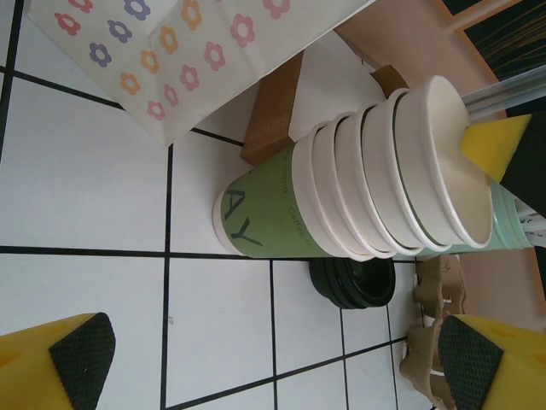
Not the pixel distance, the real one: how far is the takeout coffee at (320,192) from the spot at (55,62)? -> ~182 mm
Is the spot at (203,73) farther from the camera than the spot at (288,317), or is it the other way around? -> the spot at (288,317)
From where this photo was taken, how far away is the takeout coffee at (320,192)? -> ~177 mm
